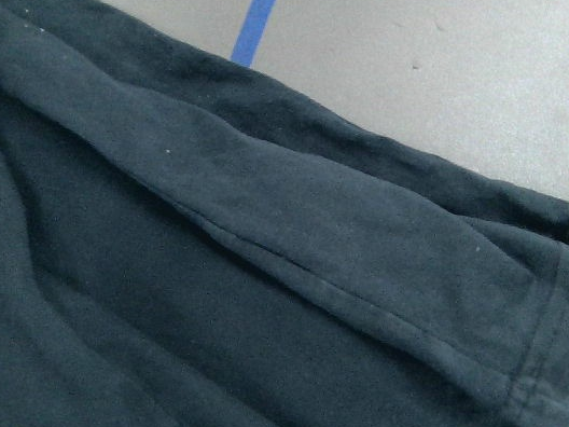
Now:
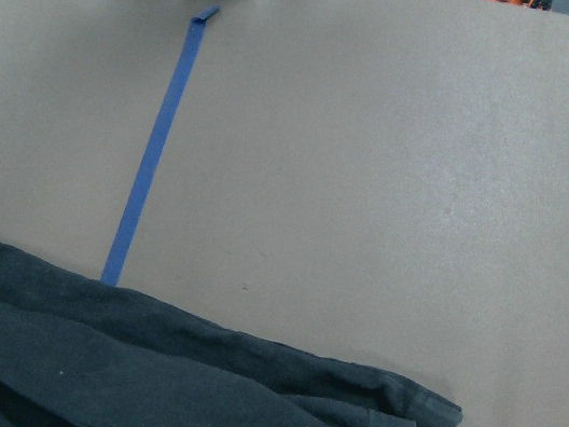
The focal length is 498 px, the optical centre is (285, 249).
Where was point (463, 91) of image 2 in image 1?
out of view
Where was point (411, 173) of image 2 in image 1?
out of view
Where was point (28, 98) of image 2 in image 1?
out of view
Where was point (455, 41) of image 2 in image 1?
out of view
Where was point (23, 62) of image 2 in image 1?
out of view
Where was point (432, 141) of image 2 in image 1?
out of view
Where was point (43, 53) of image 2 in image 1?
out of view
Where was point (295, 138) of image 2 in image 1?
out of view
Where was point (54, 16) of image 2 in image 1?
out of view
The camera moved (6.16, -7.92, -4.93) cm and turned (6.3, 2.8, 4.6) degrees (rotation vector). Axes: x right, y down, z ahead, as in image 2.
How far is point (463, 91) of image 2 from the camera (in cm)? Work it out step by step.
Match in image 1: out of view, so can't triangulate
Estimated depth ~ 29.9 cm
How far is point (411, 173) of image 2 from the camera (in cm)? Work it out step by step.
Match in image 1: out of view, so can't triangulate
Estimated depth ~ 28.7 cm
